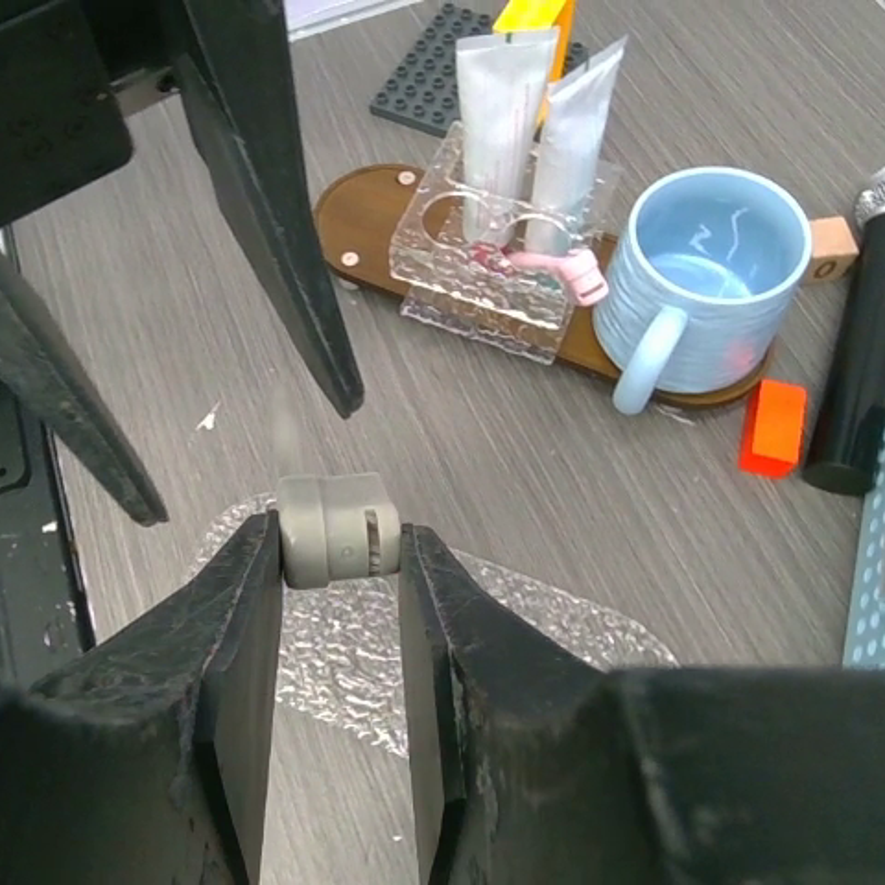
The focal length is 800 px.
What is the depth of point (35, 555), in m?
0.48
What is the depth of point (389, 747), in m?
0.42
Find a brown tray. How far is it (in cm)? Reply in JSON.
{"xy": [353, 207], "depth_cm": 54.8}
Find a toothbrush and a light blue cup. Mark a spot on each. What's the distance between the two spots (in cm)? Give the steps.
Toothbrush: pixel (343, 526), depth ≈ 13.6 cm
Light blue cup: pixel (721, 247), depth ≈ 46.9 cm
Difference in the image plane ≈ 25.5 cm
Depth difference = 46.9 - 13.6 = 33.3 cm
Straight-line distance = √(difference in the image plane² + depth difference²) = √(25.5² + 33.3²) = 41.9 cm
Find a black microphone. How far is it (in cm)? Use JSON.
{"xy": [869, 351], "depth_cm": 46.1}
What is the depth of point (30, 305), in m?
0.14
